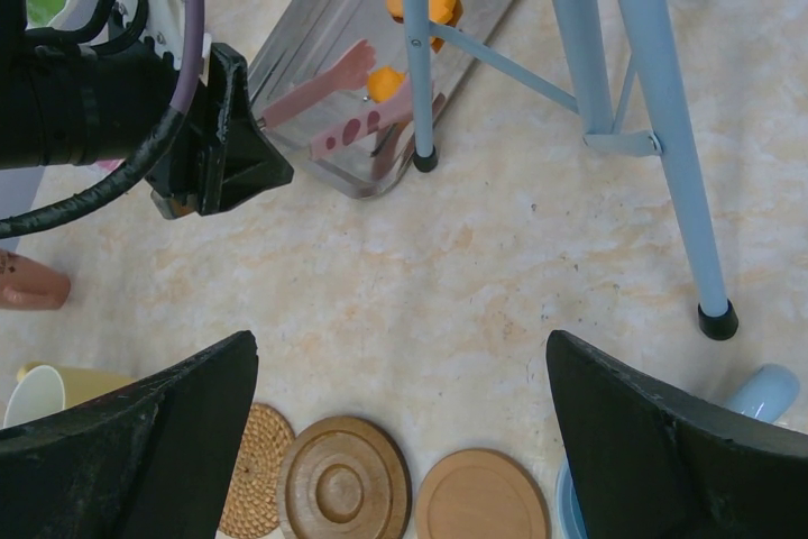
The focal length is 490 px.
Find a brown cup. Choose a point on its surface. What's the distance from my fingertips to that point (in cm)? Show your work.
Where the fingertips would meet: at (401, 340), depth: about 14.9 cm
Brown cup: at (12, 280), depth: about 53.4 cm
Ahead = object depth - fingertip depth = 53.4 - 14.9 = 38.5 cm
Right of the fingertips: about -44.4 cm
Down from the fingertips: about -1.2 cm
Distance = sqrt(ahead^2 + right^2 + down^2) = sqrt(38.5^2 + (-44.4)^2 + (-1.2)^2) = 58.8 cm
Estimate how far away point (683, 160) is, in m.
0.193
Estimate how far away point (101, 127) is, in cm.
24.0
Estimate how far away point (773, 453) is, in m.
0.060
